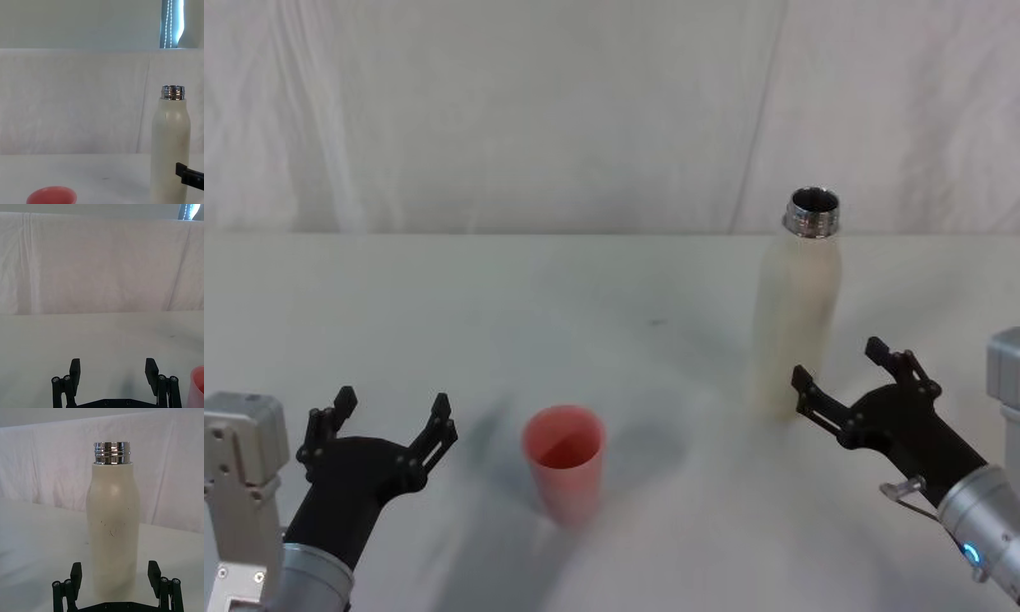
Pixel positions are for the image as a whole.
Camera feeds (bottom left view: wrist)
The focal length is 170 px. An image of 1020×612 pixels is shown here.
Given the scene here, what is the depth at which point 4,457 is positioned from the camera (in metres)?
0.80

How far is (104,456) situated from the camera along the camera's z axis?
0.17 metres

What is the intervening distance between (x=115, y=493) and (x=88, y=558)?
0.22 m

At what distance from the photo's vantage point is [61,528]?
1.613 ft

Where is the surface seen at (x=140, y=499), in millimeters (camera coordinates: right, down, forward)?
(124, -34, 529)

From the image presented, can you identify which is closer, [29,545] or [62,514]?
[29,545]

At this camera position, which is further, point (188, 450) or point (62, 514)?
point (62, 514)

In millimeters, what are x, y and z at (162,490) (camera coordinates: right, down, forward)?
(180, -57, 489)

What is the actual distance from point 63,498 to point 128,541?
1.821 ft

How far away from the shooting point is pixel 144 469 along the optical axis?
0.49 meters

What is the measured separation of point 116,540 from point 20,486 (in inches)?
30.02

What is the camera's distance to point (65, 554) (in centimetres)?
37.2

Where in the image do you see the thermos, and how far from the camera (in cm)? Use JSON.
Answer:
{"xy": [113, 531], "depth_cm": 18.4}

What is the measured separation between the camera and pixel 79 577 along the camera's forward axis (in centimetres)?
15.8

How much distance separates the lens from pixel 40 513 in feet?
1.99

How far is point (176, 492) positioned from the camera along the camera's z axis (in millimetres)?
472

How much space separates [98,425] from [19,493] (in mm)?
535

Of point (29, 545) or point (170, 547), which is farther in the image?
point (29, 545)
